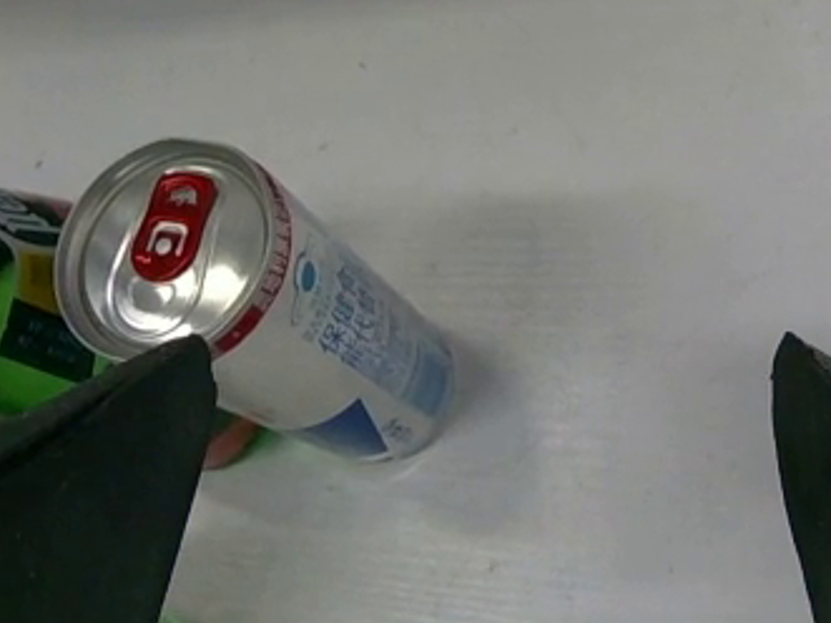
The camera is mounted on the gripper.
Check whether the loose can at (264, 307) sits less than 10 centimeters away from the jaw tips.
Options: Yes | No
Yes
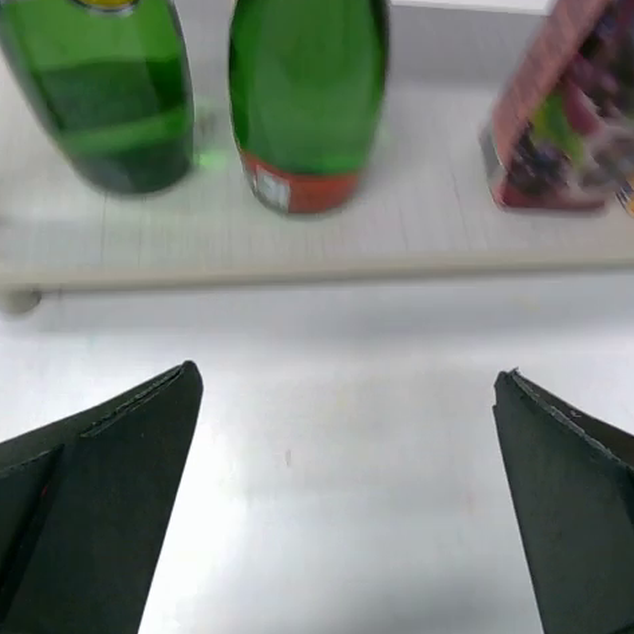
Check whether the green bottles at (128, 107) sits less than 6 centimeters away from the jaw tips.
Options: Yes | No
No
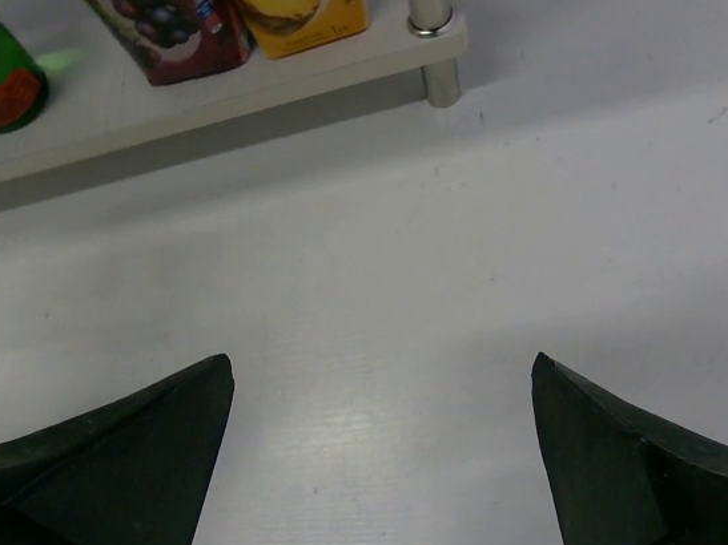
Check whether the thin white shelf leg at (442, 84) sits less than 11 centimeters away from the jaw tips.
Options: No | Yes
No
